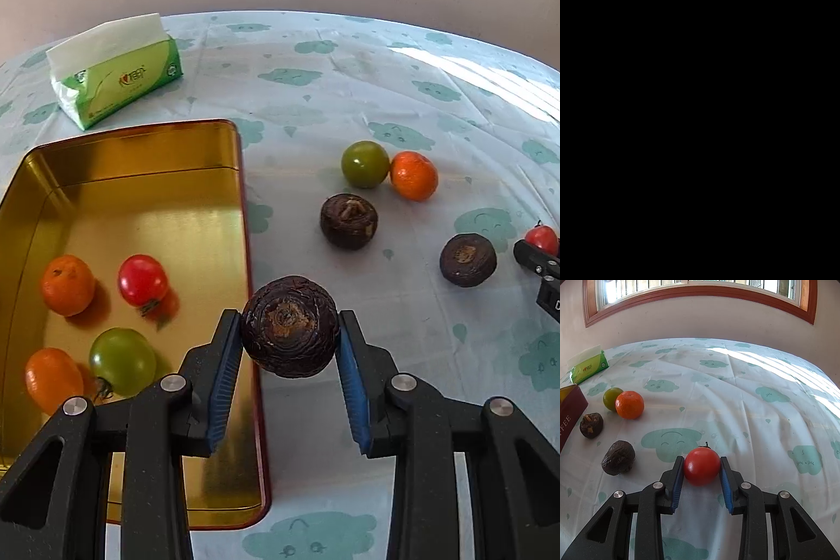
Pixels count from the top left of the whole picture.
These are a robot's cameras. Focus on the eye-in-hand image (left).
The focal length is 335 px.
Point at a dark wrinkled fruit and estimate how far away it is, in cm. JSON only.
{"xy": [290, 327], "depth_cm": 10.9}
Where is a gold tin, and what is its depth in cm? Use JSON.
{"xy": [244, 213], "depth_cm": 17.2}
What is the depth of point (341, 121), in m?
0.306
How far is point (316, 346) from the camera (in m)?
0.107
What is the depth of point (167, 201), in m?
0.237
